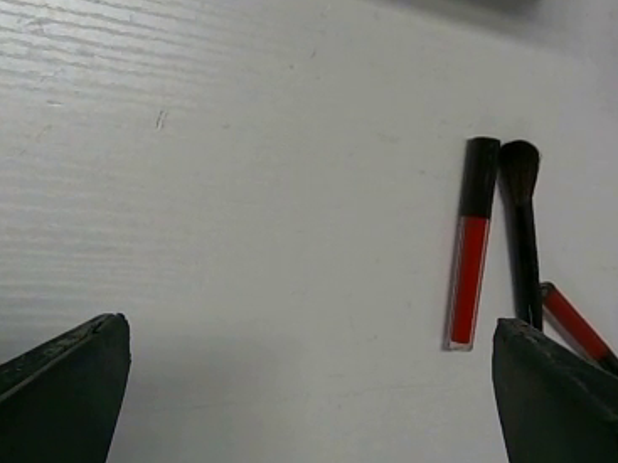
(1) the camera and point (415, 325) less than 45 centimeters apart? Return a boolean.
Solution: true
(2) camera distance: point (34, 167) less than point (548, 12)? Return a boolean.
Solution: true
(3) Where along the depth axis is point (74, 164), counting from the camera? (Unit: cm) No need to be exact.
Solution: 23
(4) Find the distance between point (415, 325) and point (34, 167). (Unit: cm) No need to be exact.
Solution: 18
(5) Is it more than 10 centimeters from the camera to point (295, 436)? Return a boolean.
Solution: true
(6) Give me the range from the camera to point (602, 377). (Unit: cm) No need to be exact.
Solution: 10
(7) How far from point (602, 377) is point (421, 349)? (Unit: cm) No need to be exact.
Solution: 22
(8) what depth is point (421, 349) at
(Unit: cm) No need to be exact.
Solution: 32
